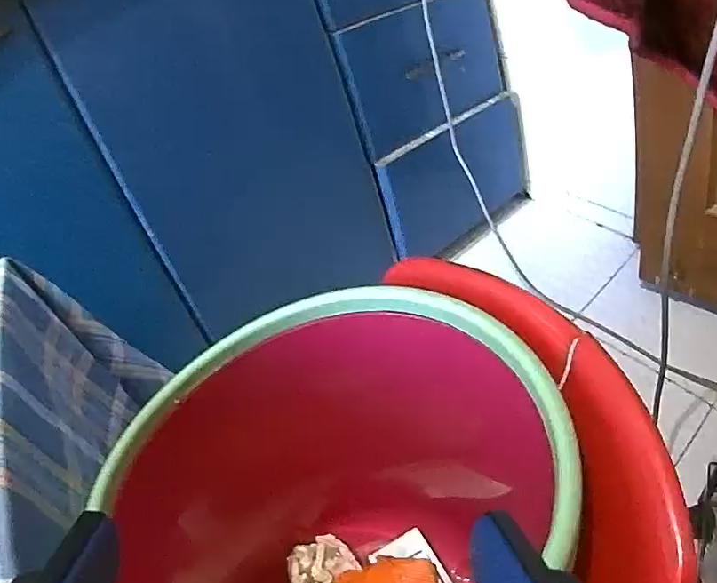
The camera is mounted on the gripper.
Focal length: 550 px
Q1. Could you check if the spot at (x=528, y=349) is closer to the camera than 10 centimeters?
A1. No

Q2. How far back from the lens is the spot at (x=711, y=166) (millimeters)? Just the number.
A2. 681

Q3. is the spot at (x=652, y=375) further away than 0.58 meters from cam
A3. Yes

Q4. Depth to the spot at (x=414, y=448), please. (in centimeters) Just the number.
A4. 38.0

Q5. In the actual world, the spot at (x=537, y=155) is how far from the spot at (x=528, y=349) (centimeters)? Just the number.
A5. 97.4

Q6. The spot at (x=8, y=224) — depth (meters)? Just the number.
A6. 0.564

